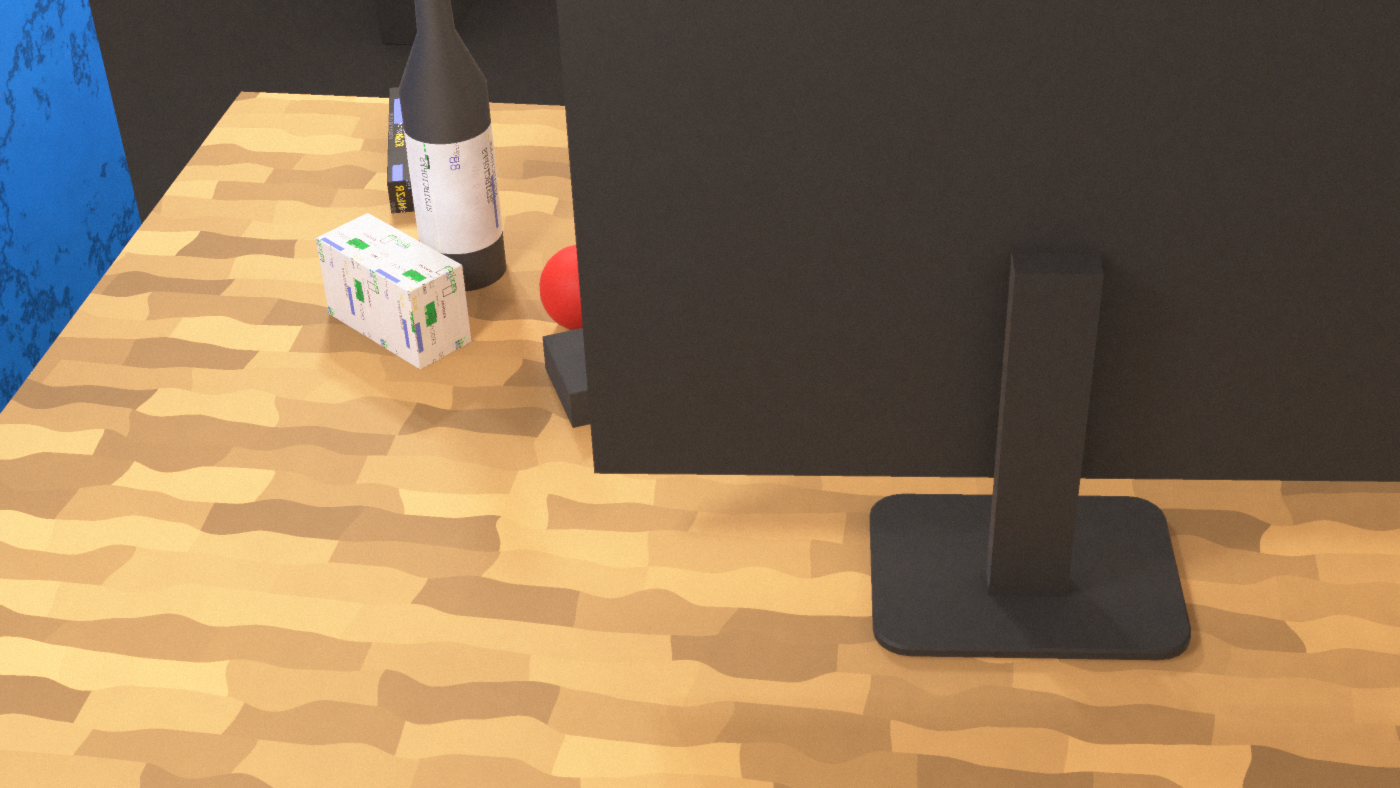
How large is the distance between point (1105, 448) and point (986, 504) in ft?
0.498

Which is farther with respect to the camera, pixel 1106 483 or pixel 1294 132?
pixel 1106 483

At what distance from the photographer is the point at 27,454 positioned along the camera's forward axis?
1523 mm

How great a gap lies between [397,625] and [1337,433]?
665 millimetres

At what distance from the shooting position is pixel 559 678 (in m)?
1.299

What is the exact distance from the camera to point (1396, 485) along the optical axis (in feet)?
4.724

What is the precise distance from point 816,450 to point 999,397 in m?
0.131

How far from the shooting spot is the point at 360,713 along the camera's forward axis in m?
1.277

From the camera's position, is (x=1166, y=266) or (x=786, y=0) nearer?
(x=786, y=0)

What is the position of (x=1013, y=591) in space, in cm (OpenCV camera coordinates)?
(22.2, 14.0, 133.5)

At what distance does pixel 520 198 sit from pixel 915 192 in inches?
28.51

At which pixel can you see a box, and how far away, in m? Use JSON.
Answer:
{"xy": [394, 290], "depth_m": 1.572}

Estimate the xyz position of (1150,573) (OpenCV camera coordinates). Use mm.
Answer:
(323, 129, 1353)

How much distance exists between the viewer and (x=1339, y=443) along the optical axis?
1.276 m

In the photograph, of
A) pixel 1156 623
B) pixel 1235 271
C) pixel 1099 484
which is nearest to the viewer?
pixel 1235 271

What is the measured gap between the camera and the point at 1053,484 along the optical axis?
1.277 meters

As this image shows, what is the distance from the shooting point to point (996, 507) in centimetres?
129.1

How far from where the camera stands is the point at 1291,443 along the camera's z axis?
1.279m
